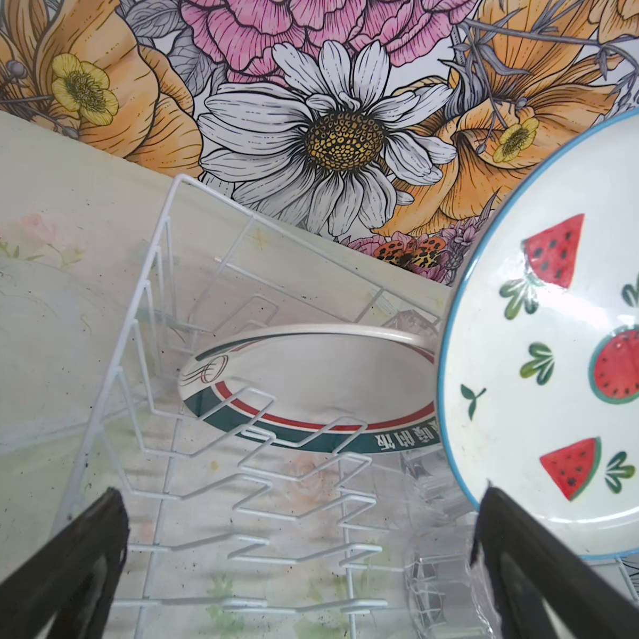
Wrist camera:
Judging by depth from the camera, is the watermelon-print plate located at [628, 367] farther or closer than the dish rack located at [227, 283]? closer
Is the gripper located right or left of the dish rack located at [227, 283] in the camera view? right
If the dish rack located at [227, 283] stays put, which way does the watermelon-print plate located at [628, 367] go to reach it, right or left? left
